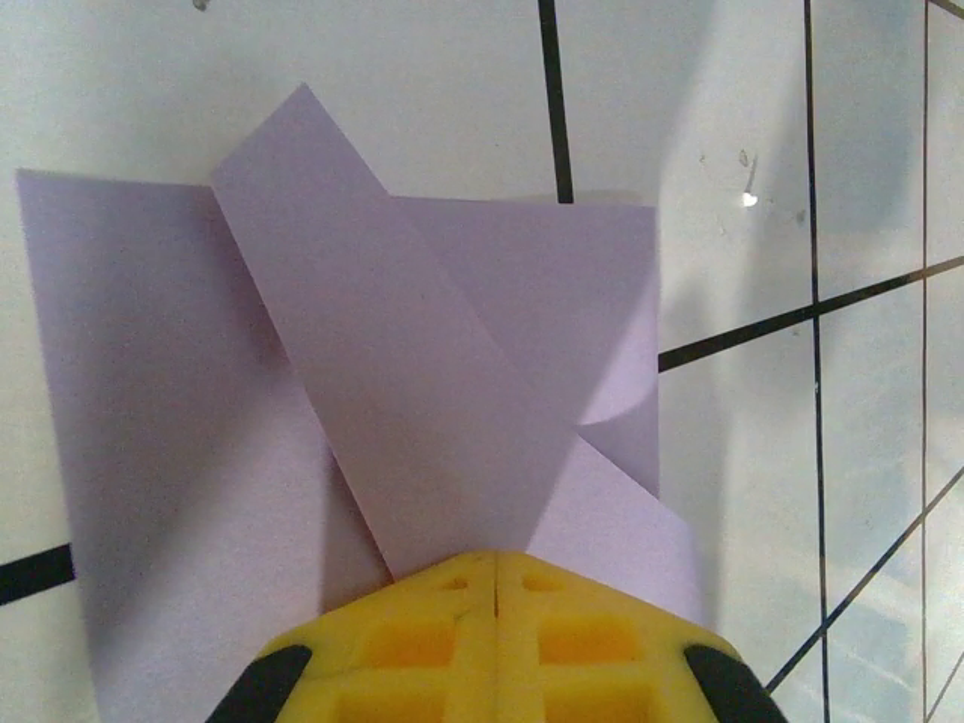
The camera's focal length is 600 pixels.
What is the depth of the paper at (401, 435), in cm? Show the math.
Actual span ≈ 3.1 cm
Edges: (347, 483), (501, 350)
Span in the image = √((501 − 347)² + (483 − 350)²) = 203 px
Distance from the camera = focal length × actual span ÷ span in the image = 600 × 3.1 ÷ 203 = 9.2 cm
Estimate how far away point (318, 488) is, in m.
0.078
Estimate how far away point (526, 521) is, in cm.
10.1
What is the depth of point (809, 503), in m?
0.174
